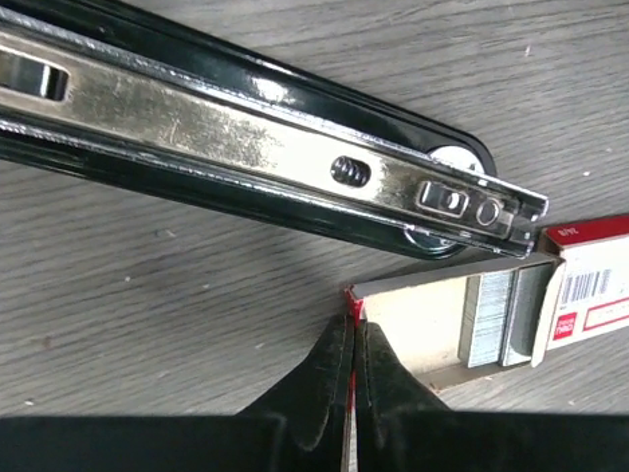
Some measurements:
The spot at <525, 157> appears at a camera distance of 6 inches.
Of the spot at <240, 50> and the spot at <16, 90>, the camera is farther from the spot at <240, 50>.
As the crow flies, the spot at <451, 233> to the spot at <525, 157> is 2 inches.
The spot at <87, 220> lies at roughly 5 inches from the camera.
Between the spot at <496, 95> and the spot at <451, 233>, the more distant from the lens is the spot at <496, 95>.
